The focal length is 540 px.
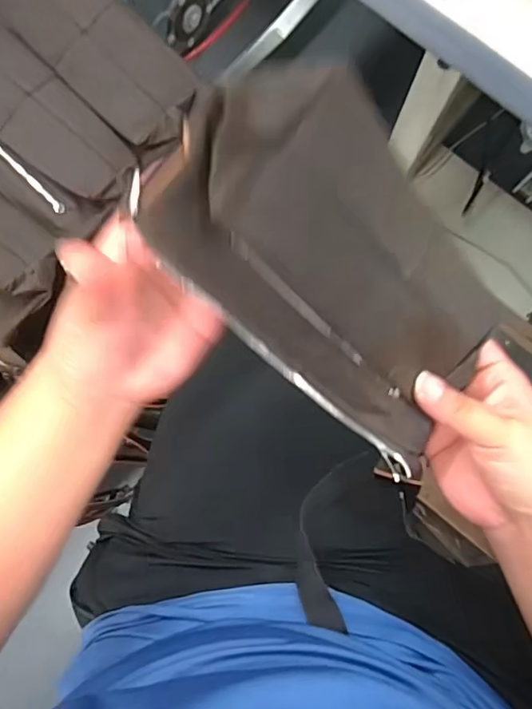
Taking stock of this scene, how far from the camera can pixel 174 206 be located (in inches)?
9.54

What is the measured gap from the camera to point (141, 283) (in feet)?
0.971

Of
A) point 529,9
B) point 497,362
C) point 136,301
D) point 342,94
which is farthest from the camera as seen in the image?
point 529,9

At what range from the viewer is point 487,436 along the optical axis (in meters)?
0.330

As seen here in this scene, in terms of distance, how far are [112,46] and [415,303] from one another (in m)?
0.395

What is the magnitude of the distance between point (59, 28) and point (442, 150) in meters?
0.801

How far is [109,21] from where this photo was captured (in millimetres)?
493

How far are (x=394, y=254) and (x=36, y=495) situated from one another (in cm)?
24.0

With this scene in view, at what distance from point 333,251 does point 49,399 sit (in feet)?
0.604

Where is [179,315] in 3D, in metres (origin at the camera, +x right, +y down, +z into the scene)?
(-0.052, -0.023, 0.327)

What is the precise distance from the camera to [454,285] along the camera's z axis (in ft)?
1.018

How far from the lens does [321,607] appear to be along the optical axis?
0.391 meters

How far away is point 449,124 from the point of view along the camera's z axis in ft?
3.433

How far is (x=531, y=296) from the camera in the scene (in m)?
1.066

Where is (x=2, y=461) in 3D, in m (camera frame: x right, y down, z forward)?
(-0.154, 0.063, 0.318)

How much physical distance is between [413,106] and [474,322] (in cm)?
61.0

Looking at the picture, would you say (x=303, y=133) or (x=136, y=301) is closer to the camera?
(x=303, y=133)

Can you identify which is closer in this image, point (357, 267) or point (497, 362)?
point (357, 267)

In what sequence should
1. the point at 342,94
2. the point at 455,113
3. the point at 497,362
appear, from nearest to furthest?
the point at 342,94 → the point at 497,362 → the point at 455,113

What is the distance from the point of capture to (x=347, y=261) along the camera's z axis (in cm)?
26.4

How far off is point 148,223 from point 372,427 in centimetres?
18.2

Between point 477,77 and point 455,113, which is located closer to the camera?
point 477,77

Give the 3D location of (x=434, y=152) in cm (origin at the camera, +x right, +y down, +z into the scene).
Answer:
(33.4, -39.8, 107.5)
